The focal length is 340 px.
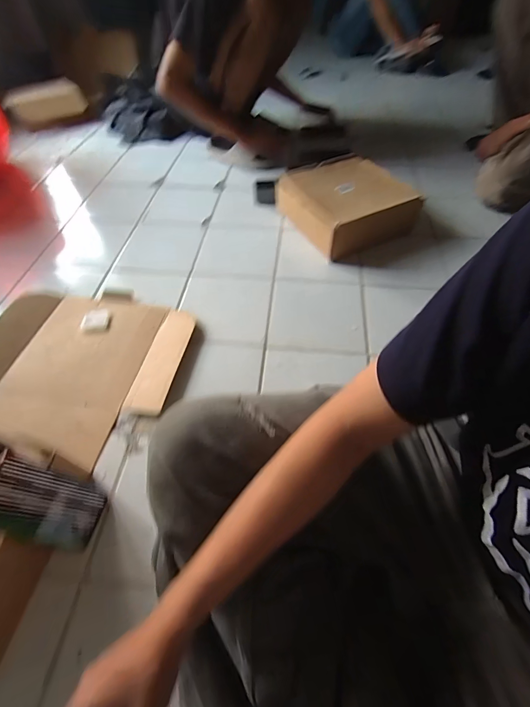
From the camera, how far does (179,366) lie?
631 millimetres

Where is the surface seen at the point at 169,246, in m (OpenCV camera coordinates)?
(-0.249, -0.281, 0.877)

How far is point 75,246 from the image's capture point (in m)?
1.180

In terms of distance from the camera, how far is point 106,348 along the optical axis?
67.0 cm

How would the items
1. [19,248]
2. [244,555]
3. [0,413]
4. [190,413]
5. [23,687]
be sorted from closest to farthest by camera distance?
[244,555], [190,413], [23,687], [0,413], [19,248]

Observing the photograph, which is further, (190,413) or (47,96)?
(47,96)

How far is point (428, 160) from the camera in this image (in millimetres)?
1149

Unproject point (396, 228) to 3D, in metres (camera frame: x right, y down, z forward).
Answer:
(0.326, -0.309, 0.822)

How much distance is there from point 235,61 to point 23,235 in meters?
0.833

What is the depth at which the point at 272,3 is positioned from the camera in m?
0.827

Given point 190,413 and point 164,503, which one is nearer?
point 164,503

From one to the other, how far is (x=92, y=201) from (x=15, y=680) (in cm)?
106.2

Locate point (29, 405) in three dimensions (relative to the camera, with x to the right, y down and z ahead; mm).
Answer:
(-408, 90, 588)

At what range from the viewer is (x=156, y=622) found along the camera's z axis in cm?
27.3

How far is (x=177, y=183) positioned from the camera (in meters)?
1.056

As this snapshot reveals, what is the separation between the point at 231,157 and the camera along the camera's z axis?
1.113m

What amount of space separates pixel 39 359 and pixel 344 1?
2.187 m

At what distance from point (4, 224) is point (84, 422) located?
88.0cm

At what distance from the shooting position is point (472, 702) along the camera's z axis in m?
0.303

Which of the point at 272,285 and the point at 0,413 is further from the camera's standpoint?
the point at 272,285

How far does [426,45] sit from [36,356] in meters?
2.242

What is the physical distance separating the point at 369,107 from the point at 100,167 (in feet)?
3.936

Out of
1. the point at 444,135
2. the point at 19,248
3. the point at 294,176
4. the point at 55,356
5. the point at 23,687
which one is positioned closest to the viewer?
the point at 23,687
